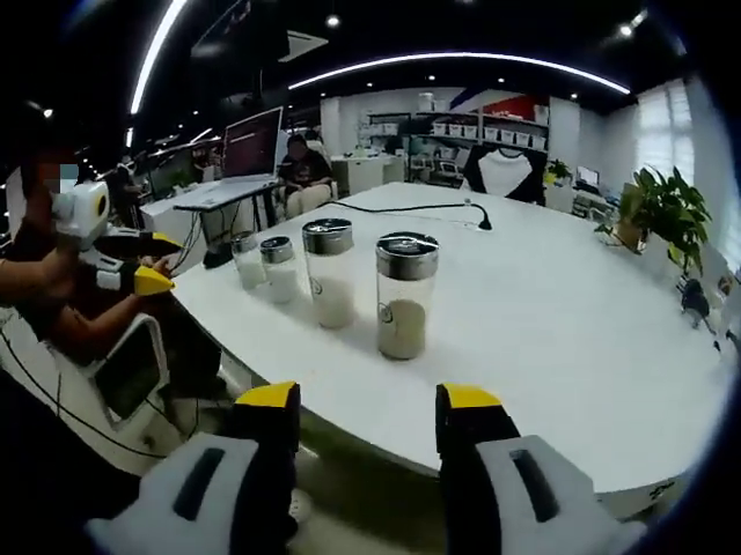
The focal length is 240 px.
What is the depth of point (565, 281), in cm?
37.9
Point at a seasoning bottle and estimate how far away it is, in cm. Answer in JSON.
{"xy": [405, 253], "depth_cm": 20.2}
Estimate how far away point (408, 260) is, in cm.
20.0
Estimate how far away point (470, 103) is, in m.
3.798
